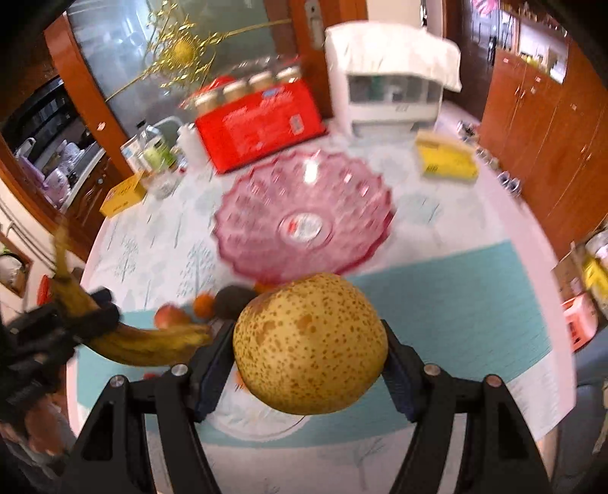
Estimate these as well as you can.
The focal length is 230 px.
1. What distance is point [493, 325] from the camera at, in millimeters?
257
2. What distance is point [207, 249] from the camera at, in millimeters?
408
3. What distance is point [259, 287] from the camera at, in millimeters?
326
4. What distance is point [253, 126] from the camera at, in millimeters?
447
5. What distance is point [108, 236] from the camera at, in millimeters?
506
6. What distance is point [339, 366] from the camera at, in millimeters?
72
